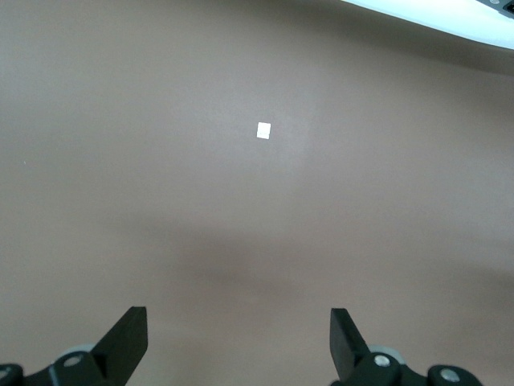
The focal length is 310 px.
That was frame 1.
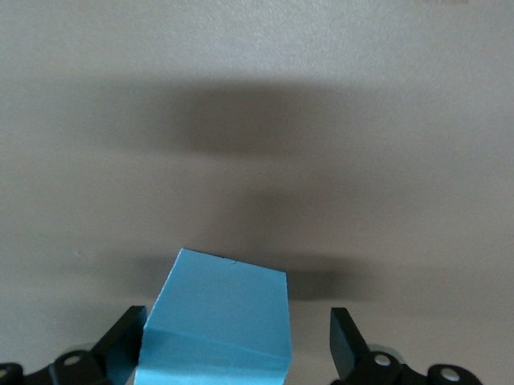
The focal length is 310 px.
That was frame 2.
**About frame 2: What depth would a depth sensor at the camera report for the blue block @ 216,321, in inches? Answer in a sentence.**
The blue block @ 216,321 has a depth from the camera of 5 inches.

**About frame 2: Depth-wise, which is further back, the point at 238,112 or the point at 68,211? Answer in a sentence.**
Of the pair the point at 238,112 and the point at 68,211, the one farther out is the point at 68,211.

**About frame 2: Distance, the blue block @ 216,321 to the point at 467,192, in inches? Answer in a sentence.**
Measured point to point, the blue block @ 216,321 and the point at 467,192 are 5 inches apart.

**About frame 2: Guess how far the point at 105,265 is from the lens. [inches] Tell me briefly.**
The point at 105,265 is at a depth of 7 inches.

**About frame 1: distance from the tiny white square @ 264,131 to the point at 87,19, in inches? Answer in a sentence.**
The tiny white square @ 264,131 and the point at 87,19 are 15 inches apart.

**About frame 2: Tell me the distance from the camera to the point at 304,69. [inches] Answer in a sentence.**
The camera is separated from the point at 304,69 by 5 inches.

